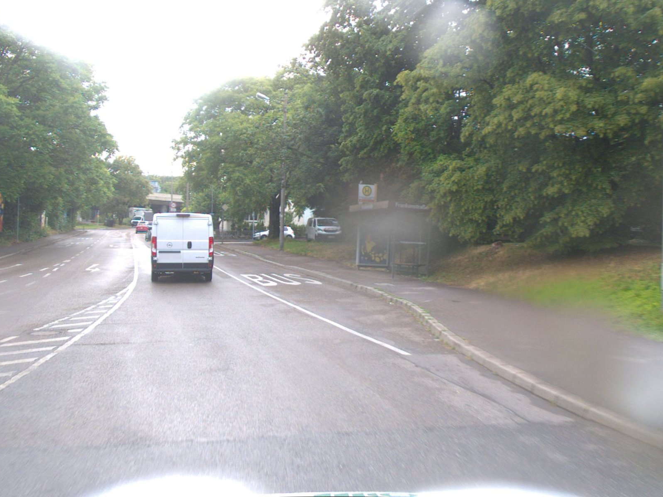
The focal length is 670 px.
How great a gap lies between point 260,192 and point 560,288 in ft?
117

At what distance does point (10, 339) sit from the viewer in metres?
10.7

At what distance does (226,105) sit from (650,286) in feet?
147

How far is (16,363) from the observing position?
8.70 m

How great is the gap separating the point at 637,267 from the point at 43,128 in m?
29.4

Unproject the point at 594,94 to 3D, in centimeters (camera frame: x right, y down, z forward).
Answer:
(613, -342, 1555)

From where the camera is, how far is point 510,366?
7871mm

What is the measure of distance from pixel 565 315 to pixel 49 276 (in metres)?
18.2

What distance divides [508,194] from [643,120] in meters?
4.07

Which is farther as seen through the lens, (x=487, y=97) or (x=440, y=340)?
(x=487, y=97)

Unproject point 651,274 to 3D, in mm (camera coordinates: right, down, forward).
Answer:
(6915, 545, 14476)

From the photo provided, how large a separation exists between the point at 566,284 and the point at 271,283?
955 cm

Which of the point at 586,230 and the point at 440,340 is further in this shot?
the point at 586,230

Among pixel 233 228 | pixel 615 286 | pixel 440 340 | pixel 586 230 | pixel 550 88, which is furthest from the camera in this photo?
pixel 233 228

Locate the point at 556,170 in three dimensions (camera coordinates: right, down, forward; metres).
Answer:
(5.80, -1.92, 17.22)

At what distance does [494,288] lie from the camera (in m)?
18.6

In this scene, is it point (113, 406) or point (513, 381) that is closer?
point (113, 406)

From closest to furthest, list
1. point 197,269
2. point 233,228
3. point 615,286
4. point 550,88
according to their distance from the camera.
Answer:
1. point 615,286
2. point 550,88
3. point 197,269
4. point 233,228

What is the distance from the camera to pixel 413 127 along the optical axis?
2639 cm

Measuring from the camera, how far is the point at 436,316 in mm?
12825

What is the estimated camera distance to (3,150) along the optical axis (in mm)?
35066

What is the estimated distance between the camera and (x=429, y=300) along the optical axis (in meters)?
16.0

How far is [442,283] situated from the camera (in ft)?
68.2
